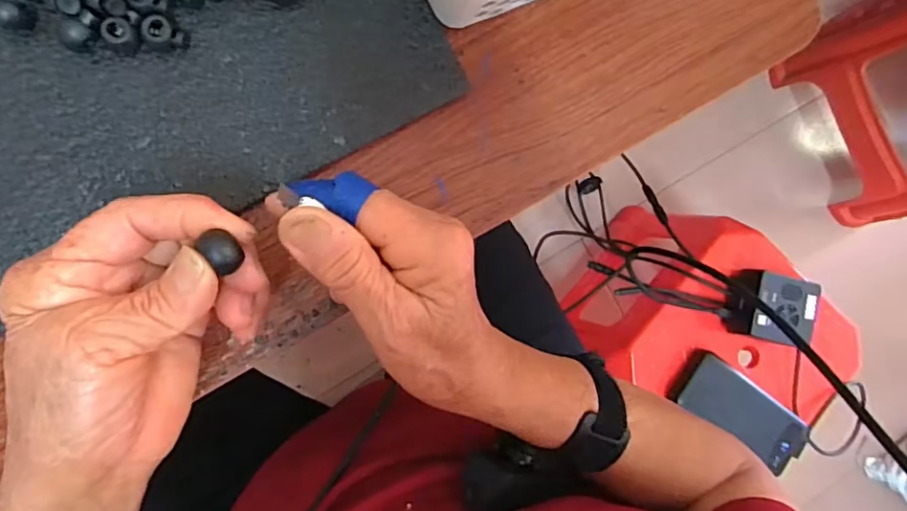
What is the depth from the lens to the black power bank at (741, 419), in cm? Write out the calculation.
Opposite edges: (685, 369), (800, 453)
Real size parallel to the image plane ≈ 16.3 cm
Size in pixels = √((800 − 685)² + (453 − 369)²) = 142 px
Focal length ≈ 550 px
Depth = focal length × real size / size in pixels = 550 × 16.3 / 142 = 63.1 cm
